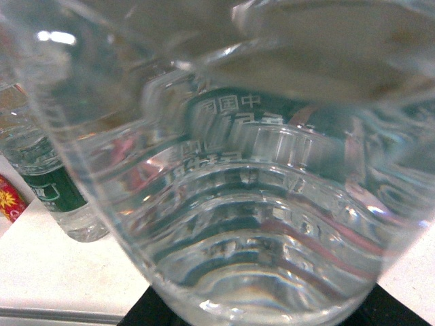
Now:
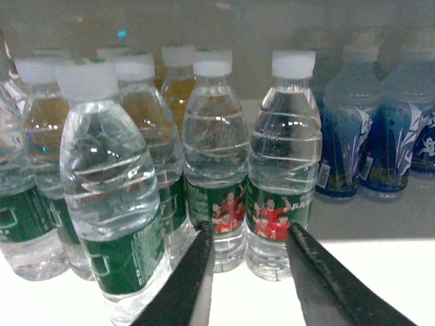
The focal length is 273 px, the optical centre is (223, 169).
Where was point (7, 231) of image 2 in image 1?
[53, 203]
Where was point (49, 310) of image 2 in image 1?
[98, 268]
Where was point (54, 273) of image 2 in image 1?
[99, 235]
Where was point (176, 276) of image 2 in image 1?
on the gripper
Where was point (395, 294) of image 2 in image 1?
out of view
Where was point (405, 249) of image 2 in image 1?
out of view
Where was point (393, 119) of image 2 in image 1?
out of view
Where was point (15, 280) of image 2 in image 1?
[70, 241]
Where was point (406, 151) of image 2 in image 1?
out of view
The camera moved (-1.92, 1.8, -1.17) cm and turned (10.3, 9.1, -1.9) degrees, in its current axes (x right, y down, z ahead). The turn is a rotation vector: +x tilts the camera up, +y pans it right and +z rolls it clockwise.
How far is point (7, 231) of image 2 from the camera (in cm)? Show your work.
In image 1: (53, 203)
Lens distortion: small
Without the rotation = (53, 203) rotated by (-10.3, -9.1, 1.9) degrees = (-26, 255)
Shift in x = -26 - 7 = -33 px
Pixels from centre = -26 - 223 = -249 px
Depth = (focal length · move right - pixels from centre · move ahead) / shift = (273 · (-1.92) - (-249) · (-1.17)) / (-33) = (-524.16 - 291.33) / (-33) = -815.49 / (-33) = 24.7 cm
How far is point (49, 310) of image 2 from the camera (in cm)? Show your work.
In image 1: (98, 268)
Lens distortion: small
Without the rotation = (98, 268) rotated by (-10.3, -9.1, 1.9) degrees = (21, 336)
Shift in x = 21 - 49 = -28 px
Pixels from centre = 21 - 223 = -202 px
Depth = (focal length · move right - pixels from centre · move ahead) / shift = (273 · (-1.92) - (-202) · (-1.17)) / (-28) = (-524.16 - 236.34) / (-28) = -760.5 / (-28) = 27.2 cm
